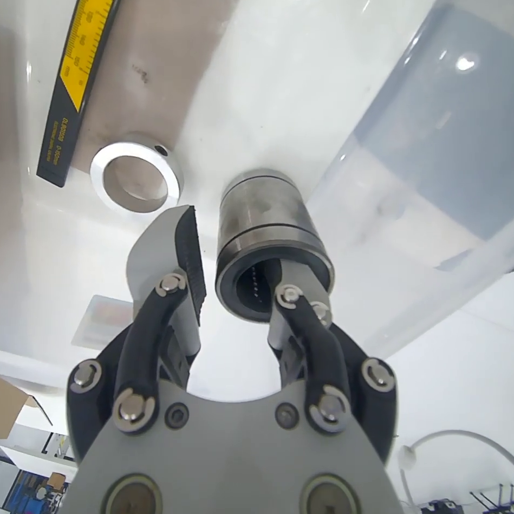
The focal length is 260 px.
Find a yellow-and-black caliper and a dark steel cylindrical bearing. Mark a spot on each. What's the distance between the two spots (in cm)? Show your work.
Yellow-and-black caliper: at (80, 69), depth ~ 11.5 cm
Dark steel cylindrical bearing: at (266, 226), depth ~ 11.3 cm
Difference across the image ~ 11.3 cm
Depth difference = 11.5 - 11.3 = 0.2 cm
Distance = sqrt(difference across the image**2 + depth difference**2) = sqrt(11.3**2 + 0.2**2) = 11.3 cm
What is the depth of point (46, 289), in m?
0.225
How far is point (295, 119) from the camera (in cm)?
13.7
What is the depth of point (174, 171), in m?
0.140
